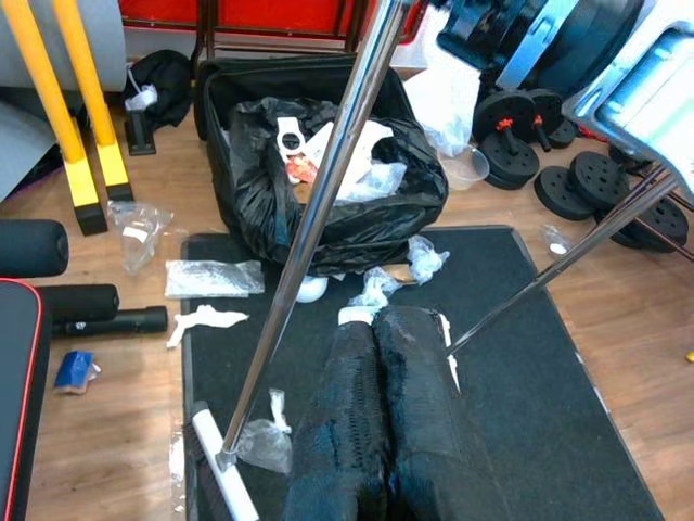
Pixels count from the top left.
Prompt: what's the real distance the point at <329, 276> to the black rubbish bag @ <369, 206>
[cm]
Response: It's about 16.6cm.

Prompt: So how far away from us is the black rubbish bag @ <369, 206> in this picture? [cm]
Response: Looks like 89.5cm.

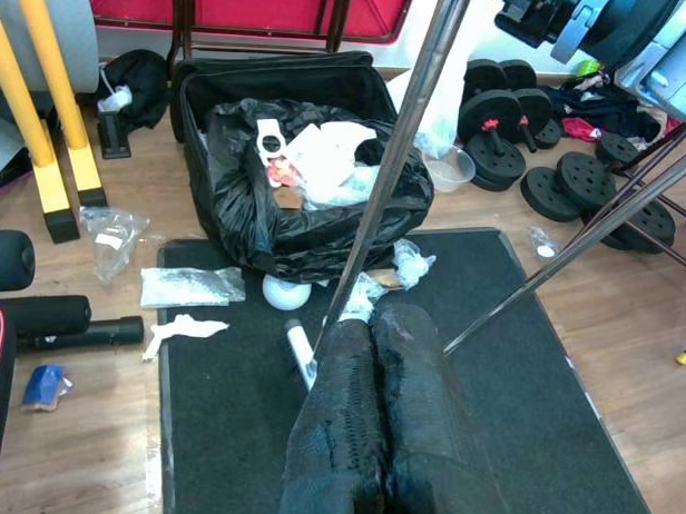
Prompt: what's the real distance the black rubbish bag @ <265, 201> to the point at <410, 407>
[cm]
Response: It's about 75.6cm.

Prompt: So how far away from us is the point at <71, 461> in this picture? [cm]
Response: Looks like 71.8cm.

